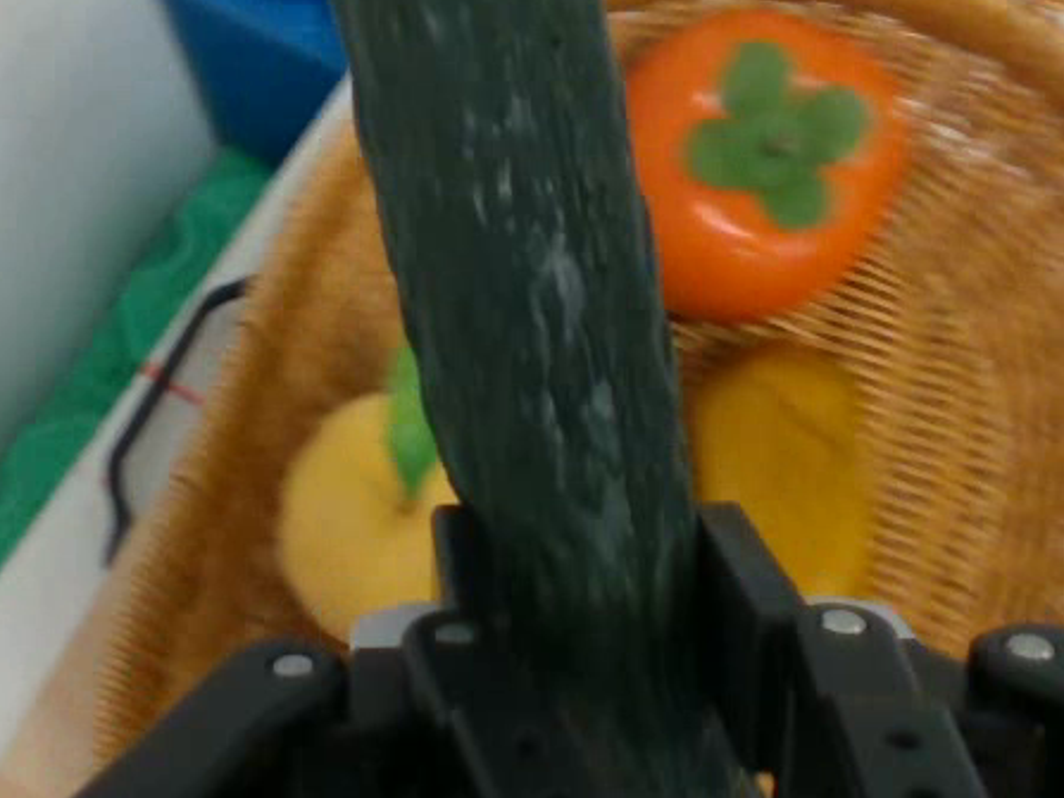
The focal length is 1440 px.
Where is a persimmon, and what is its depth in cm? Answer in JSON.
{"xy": [772, 160], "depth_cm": 40.3}
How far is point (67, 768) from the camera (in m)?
0.443
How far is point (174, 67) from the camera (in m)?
0.714
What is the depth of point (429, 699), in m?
0.133
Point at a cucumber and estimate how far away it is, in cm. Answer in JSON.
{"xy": [515, 306], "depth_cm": 16.7}
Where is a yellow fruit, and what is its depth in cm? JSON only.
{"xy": [355, 508], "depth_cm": 37.6}
